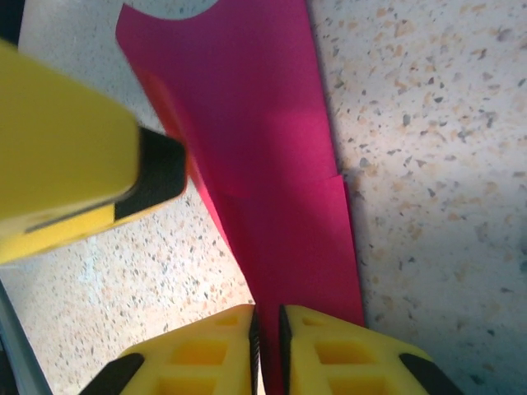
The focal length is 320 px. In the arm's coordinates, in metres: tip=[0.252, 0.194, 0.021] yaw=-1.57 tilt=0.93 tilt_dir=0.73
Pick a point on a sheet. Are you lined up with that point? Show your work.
Sheet: at (263, 164)
Spot straight below the gripper: (300, 314)
Gap right in the image ≈ -0.010 m
Gap up in the image ≈ 0.051 m
Image right, in the arm's axes = (cos(yaw), sin(yaw)) = (cos(-1.57), sin(-1.57)) = (0.001, -1.000)
Image up, in the arm's axes = (-sin(yaw), cos(yaw)) = (1.000, 0.001)
Move = gap right × image right + gap up × image up = -0.010 × (0.001, -1.000) + 0.051 × (1.000, 0.001) = (0.051, 0.010) m
Goal = tip + move = (0.252, 0.194) + (0.051, 0.010) = (0.303, 0.204) m
Distance to move = √(0.051² + 0.010²) = 0.052 m
Lined up (within 0.02 m)? 0.052 ≥ 0.02, so no
